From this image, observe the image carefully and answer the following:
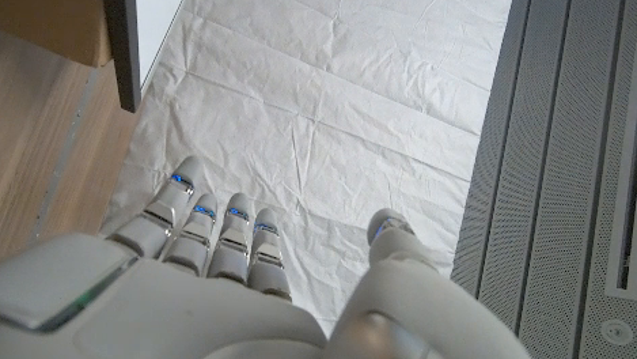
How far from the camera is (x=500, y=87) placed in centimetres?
193.0

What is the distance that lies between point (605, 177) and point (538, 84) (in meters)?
0.582

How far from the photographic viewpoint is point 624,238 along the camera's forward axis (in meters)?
1.210

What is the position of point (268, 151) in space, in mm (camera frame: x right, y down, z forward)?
(-113, -55, 653)

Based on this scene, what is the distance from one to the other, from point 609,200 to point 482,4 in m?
0.872

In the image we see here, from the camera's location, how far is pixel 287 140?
67.9 cm

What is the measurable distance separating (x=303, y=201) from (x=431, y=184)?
36.8 cm

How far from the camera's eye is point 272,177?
646mm

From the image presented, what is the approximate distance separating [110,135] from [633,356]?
5.130 ft

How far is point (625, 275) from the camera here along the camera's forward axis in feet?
3.827

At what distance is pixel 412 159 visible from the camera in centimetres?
82.2

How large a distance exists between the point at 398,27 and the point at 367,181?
0.379 meters

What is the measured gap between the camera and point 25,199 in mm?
230

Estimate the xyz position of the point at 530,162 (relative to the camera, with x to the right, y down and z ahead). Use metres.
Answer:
(0.987, -0.065, 1.606)

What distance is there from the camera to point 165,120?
56.4cm

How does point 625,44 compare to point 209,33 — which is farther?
point 625,44

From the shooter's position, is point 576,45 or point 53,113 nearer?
point 53,113

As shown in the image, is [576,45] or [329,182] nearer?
[329,182]

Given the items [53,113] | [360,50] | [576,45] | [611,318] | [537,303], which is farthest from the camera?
[576,45]

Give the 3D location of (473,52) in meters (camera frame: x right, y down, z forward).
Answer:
(0.421, -0.323, 0.943)

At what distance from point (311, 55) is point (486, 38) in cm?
55.7

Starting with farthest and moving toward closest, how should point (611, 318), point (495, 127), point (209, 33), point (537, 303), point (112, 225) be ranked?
1. point (495, 127)
2. point (537, 303)
3. point (611, 318)
4. point (209, 33)
5. point (112, 225)

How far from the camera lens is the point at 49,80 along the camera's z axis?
222mm
